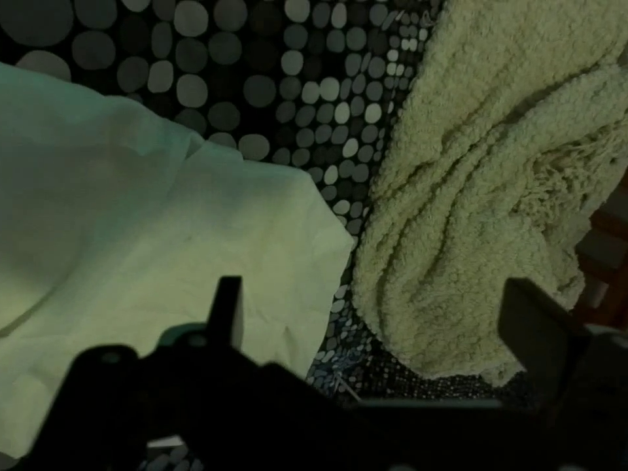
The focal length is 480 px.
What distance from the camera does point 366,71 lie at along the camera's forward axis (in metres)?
0.507

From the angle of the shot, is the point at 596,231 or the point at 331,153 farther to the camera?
the point at 596,231

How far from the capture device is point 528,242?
2.037 ft

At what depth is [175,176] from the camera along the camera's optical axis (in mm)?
389

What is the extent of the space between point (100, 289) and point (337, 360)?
0.409 meters

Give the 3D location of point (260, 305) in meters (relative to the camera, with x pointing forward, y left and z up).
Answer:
(0.515, 0.058, -0.076)

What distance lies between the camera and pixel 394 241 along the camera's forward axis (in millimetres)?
611

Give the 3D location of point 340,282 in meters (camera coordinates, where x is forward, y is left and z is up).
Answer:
(0.621, -0.033, -0.060)

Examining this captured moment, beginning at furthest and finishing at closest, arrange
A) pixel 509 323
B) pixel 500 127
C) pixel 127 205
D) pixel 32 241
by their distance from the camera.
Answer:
pixel 500 127
pixel 127 205
pixel 32 241
pixel 509 323

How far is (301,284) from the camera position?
21.12 inches

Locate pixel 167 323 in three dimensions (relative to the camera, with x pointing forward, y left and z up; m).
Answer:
(0.465, 0.146, -0.087)

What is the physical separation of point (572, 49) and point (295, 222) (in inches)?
17.40

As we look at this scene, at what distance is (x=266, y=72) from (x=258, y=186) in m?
0.102

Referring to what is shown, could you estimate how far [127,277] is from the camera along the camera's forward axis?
0.407 metres

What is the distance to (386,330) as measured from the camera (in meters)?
0.668

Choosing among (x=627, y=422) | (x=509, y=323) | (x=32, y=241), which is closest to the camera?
(x=627, y=422)

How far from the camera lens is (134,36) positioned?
34.8 cm

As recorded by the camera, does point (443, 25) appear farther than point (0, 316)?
Yes

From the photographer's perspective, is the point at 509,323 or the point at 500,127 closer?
the point at 509,323

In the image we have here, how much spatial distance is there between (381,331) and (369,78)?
13.53 inches

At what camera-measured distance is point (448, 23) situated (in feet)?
1.753

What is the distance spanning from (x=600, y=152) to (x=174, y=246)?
0.590 meters

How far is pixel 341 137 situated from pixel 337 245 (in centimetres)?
12.9
